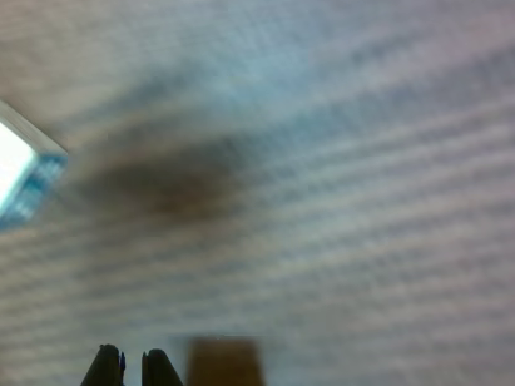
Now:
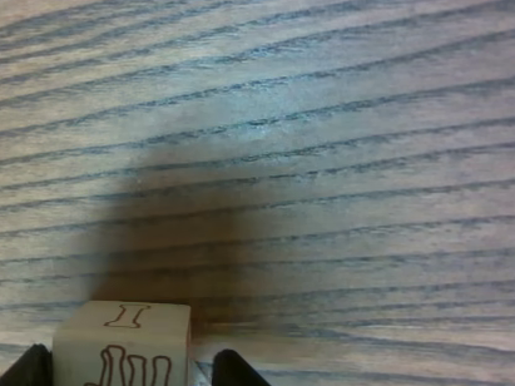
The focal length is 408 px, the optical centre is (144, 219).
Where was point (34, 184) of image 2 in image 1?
[132, 306]
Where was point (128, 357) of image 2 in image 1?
out of view
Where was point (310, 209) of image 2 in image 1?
[366, 311]
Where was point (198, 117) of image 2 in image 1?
[267, 243]
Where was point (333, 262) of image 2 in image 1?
[389, 350]
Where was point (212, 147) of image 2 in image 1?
[281, 267]
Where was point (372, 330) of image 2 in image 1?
out of view
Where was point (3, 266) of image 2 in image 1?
hidden
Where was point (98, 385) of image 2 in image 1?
out of view
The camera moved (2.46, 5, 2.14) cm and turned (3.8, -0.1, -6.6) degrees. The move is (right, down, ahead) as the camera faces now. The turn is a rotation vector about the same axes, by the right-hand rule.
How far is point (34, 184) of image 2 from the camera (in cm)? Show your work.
Match in image 1: (132, 306)
Lens distortion: small
Without the rotation = (132, 306) rotated by (-3.8, 0.1, 6.6) degrees = (121, 333)
Shift in y = 333 − 184 = 149 px
Pixels from centre = 333 − 219 = 114 px
Depth = (focal length × move down − pixels from centre × move ahead) ÷ shift = (408 × 5 − 114 × 2.14) ÷ 149 = (2040 − 243.96) ÷ 149 = 1796.04 ÷ 149 = 12.1 cm
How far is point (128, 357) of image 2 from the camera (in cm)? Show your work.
Match in image 1: out of view, so can't triangulate
Depth by eye ≈ 8.3 cm
